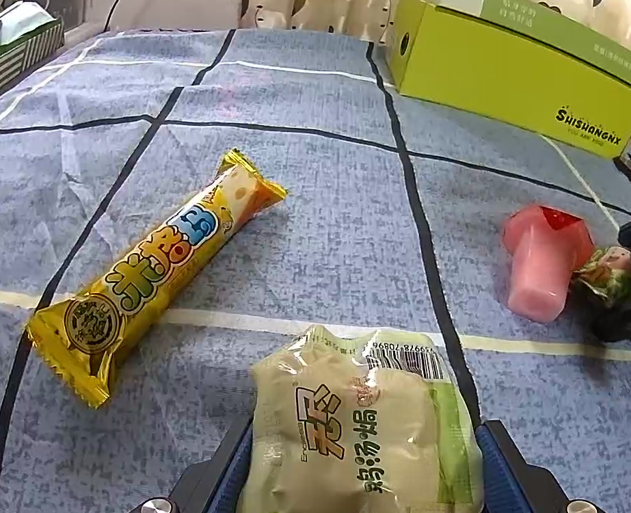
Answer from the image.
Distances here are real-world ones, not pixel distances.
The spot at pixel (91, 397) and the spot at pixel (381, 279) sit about 119 mm from each other.
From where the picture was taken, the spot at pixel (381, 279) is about 172 mm away.
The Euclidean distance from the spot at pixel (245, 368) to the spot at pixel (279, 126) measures 177 mm.
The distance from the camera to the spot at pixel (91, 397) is 108 mm.
